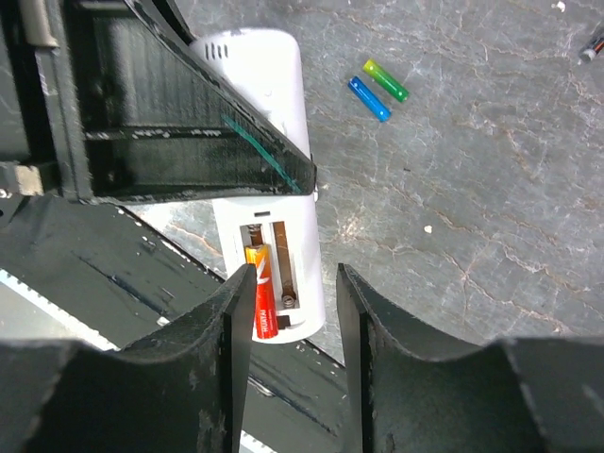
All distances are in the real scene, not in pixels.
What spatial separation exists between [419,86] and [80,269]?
341 mm

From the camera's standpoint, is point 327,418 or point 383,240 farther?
point 327,418

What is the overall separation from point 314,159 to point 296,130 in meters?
0.173

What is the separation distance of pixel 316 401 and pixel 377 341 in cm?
31.7

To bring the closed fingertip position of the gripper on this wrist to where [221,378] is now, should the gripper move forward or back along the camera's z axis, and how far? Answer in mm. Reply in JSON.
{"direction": "back", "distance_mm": 70}

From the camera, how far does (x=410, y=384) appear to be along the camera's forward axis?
5.3 centimetres

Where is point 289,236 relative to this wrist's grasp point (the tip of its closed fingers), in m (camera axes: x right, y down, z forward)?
(-0.003, -0.014, 0.013)

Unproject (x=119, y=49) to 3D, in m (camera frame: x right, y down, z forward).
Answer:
(-0.060, -0.059, 0.121)

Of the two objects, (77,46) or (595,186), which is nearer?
(77,46)

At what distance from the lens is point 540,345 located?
0.114 ft

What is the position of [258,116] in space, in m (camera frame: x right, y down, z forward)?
(-0.015, -0.040, 0.132)

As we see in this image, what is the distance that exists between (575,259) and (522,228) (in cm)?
5.7

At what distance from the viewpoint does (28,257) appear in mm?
337

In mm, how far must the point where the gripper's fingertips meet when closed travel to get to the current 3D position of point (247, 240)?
28

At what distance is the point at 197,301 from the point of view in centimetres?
34.3

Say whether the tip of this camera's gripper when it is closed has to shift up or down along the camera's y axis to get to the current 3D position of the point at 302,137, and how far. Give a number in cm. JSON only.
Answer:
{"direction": "up", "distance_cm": 5.4}

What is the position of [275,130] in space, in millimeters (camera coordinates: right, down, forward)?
(-9, -35, 135)

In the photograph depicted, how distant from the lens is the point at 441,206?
321 mm

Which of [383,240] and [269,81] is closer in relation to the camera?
[269,81]

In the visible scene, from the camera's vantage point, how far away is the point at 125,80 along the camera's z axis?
0.408 ft

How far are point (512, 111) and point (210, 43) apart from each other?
0.892 ft

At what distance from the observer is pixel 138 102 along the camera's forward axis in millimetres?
127

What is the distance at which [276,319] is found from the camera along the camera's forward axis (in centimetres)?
17.2

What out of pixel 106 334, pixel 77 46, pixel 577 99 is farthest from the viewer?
pixel 106 334

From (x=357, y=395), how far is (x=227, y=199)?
9.1 cm

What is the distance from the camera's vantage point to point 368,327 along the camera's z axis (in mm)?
86

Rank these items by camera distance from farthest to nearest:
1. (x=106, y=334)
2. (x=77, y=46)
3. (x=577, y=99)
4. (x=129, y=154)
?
1. (x=106, y=334)
2. (x=577, y=99)
3. (x=129, y=154)
4. (x=77, y=46)
